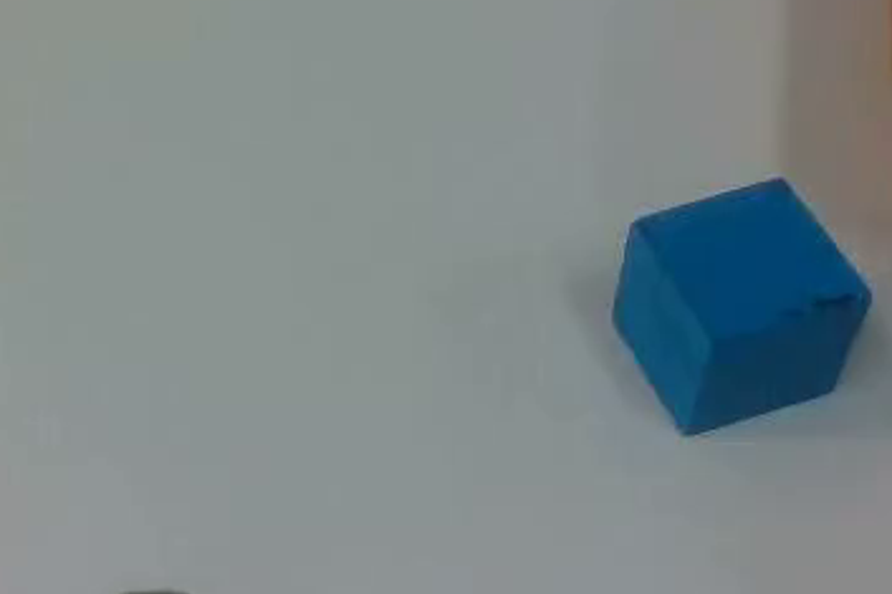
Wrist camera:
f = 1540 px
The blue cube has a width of 0.072 meters.
